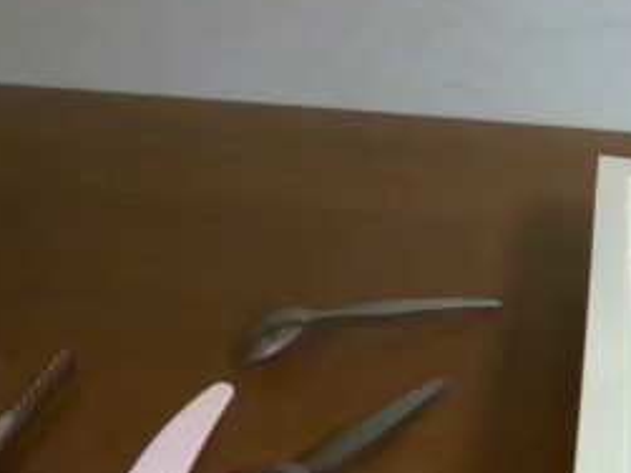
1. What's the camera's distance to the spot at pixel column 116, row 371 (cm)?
38.4
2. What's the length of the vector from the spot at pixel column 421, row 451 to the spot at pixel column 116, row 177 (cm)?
30.7
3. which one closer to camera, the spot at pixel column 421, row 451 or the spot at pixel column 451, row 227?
spot at pixel column 421, row 451
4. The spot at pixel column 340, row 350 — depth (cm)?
38.6
